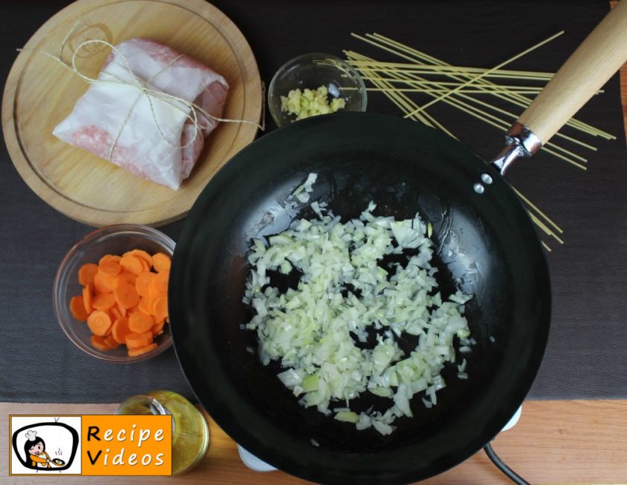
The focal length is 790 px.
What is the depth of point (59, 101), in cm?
72.9
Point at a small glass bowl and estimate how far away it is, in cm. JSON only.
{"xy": [93, 253], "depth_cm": 69.0}
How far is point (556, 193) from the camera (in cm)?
72.8
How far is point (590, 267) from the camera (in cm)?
71.2
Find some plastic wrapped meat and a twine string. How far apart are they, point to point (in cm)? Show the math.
Plastic wrapped meat: at (148, 111), depth ≈ 68.8 cm
Twine string: at (143, 92), depth ≈ 68.6 cm
Gap in the image plane ≈ 1.7 cm
Depth gap = 68.8 - 68.6 = 0.2 cm
Straight-line distance = √(gap in the image plane² + depth gap²) = √(1.7² + 0.2²) = 1.7 cm
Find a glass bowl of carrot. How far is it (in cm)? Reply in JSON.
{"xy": [116, 292], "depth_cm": 66.3}
